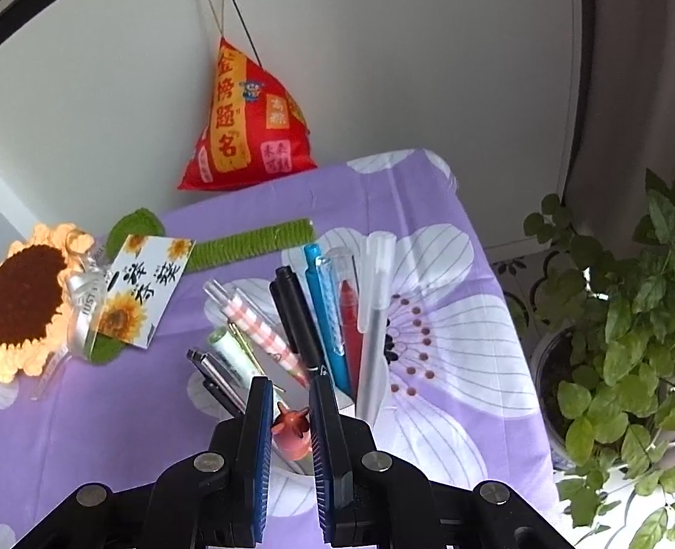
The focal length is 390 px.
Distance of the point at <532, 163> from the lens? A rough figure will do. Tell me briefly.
Somewhere near 675 mm.

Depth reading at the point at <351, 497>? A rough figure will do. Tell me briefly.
The depth is 71 mm.

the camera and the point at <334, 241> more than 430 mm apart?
No.

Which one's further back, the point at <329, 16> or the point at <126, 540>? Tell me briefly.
Looks like the point at <329, 16>.

